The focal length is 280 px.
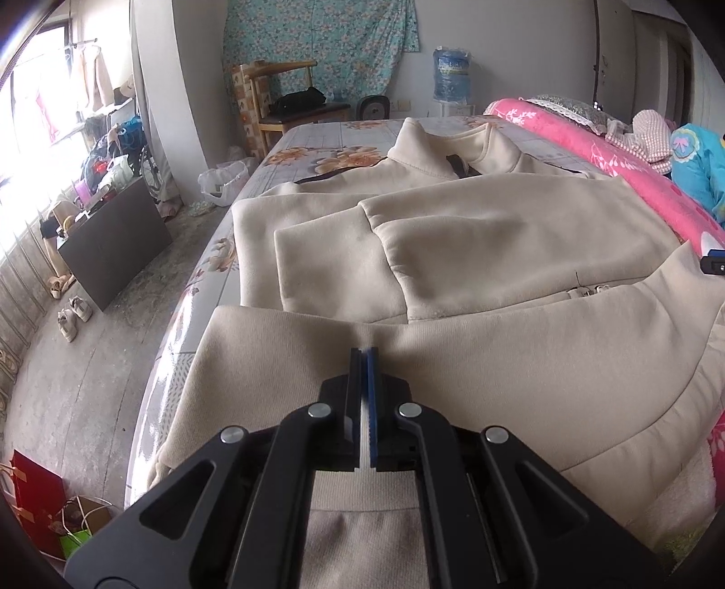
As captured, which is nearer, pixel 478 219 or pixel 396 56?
pixel 478 219

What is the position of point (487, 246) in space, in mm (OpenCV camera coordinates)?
(85, -30, 178)

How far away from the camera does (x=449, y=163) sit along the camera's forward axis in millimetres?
295

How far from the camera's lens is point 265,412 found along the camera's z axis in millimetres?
107

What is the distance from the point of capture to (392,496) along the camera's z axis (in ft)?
0.290

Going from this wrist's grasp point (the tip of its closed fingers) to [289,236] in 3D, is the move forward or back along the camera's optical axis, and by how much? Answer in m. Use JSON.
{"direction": "forward", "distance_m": 0.054}

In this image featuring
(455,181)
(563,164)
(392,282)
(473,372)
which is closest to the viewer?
(473,372)

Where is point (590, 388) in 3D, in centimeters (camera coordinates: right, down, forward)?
(11.5, 5.0, 10.0)

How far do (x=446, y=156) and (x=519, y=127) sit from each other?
1.249 ft

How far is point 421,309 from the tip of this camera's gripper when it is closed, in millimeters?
38

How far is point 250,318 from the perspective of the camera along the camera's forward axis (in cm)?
12.9

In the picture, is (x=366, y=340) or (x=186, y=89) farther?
(x=186, y=89)

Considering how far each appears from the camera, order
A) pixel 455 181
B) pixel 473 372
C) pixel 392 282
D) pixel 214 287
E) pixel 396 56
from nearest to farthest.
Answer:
pixel 473 372 → pixel 392 282 → pixel 214 287 → pixel 455 181 → pixel 396 56

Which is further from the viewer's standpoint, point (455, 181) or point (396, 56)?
point (396, 56)

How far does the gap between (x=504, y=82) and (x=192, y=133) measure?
2.170m

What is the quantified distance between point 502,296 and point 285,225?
171mm

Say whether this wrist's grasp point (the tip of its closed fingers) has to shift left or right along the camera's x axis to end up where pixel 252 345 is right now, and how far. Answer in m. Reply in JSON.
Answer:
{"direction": "left", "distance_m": 0.053}

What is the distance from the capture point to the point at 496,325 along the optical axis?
0.127m

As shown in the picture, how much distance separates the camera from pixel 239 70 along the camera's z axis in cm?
121.3

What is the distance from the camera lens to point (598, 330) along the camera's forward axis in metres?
0.115

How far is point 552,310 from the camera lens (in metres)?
0.127

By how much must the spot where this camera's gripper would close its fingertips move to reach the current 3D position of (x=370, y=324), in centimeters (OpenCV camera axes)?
(0.3, -1.8, 0.4)

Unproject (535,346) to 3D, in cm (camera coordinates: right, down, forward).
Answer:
(8.5, 2.8, 11.8)

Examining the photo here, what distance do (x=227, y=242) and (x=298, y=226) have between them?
0.092 meters

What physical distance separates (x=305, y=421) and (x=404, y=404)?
31 mm

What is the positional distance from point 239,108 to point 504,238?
6.336ft

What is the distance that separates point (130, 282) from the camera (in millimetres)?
1003
